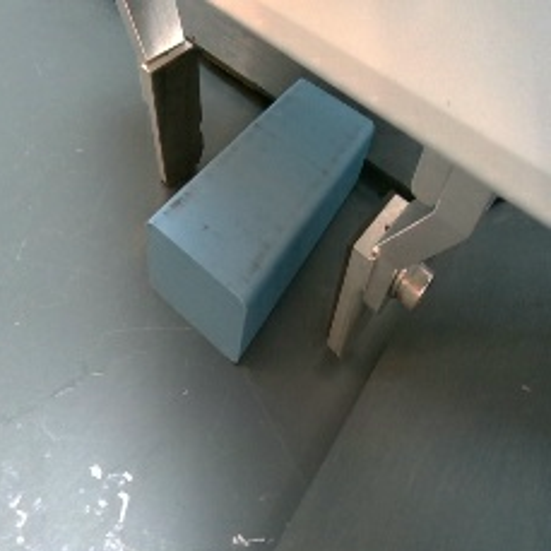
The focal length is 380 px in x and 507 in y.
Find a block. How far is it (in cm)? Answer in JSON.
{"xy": [224, 249], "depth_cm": 11.7}
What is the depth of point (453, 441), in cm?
9.0
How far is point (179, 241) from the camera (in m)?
0.12
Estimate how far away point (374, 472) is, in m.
0.10
